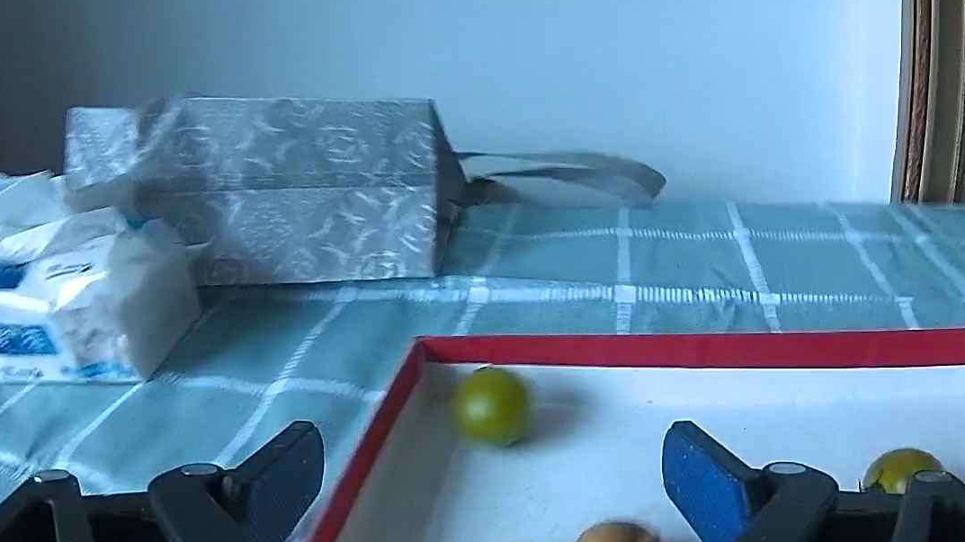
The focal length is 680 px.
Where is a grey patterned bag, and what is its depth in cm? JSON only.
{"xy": [287, 195], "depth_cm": 44.1}
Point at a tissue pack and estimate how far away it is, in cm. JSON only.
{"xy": [71, 303], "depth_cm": 32.6}
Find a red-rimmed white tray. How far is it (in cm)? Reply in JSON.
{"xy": [683, 348], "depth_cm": 30.4}
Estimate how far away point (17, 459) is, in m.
0.29
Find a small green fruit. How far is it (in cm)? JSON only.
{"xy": [491, 406], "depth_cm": 27.8}
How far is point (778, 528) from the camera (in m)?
0.08
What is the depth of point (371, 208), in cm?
44.1
